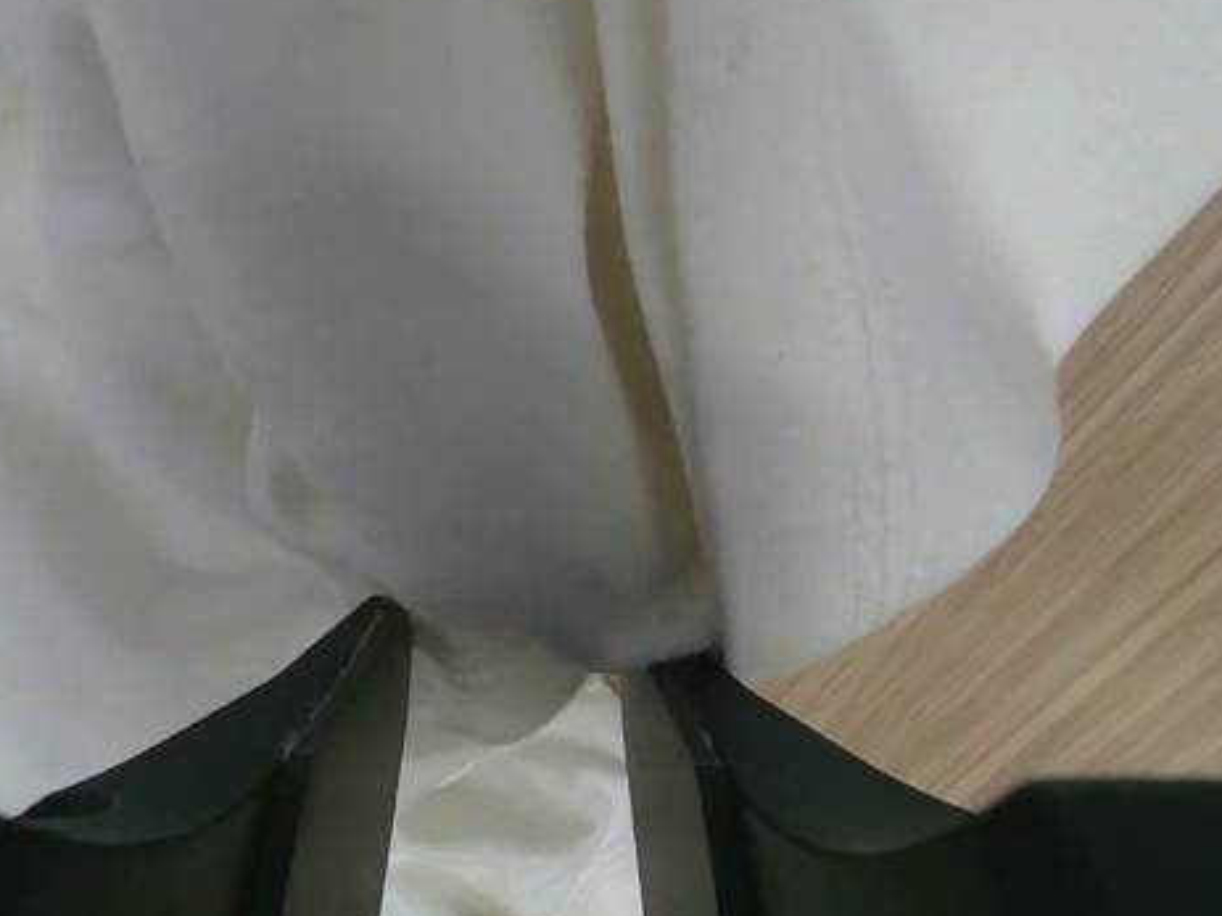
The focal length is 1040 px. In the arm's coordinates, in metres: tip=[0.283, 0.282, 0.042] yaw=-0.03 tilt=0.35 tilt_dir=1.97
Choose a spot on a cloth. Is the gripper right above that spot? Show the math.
Cloth: pixel (581, 265)
Where the gripper would land: (510, 631)
Gap right in the picture: about 0.007 m
Gap up in the picture: about 0.052 m
Picture right, in the arm's axes = (cos(yaw), sin(yaw)) = (cos(-0.03), sin(-0.03)) = (1.000, -0.030)
Picture up, in the arm's axes = (-sin(yaw), cos(yaw)) = (0.030, 1.000)
Move = gap right * picture right + gap up * picture up = 0.007 * (1.000, -0.030) + 0.052 * (0.030, 1.000) = (0.009, 0.052) m
New position = tip + move = (0.283, 0.282) + (0.009, 0.052) = (0.292, 0.334) m
Length of the move = sqrt(0.009^2 + 0.052^2) = 0.053 m
Lined up (within 0.02 m)? 0.053 >= 0.02, so no
